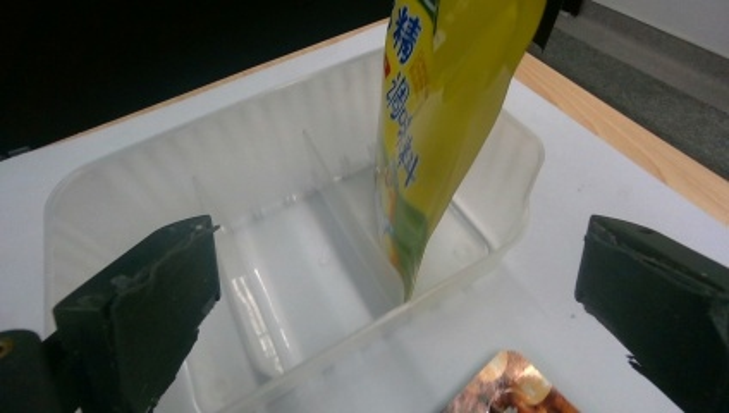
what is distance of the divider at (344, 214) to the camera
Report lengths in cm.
From where the picture was taken, the divider at (344, 214) is about 27.3cm away.

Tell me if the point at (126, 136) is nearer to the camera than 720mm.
Yes

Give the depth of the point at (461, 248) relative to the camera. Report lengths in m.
From where the picture was taken, the point at (461, 248) is about 0.259m away.

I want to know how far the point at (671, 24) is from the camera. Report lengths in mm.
The range from the camera to the point at (671, 24) is 1309mm.

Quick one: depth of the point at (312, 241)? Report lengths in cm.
Relative to the camera, the point at (312, 241) sits at a depth of 27.0cm.

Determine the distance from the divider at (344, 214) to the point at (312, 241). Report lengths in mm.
The segment joining the divider at (344, 214) and the point at (312, 241) has a length of 31mm.

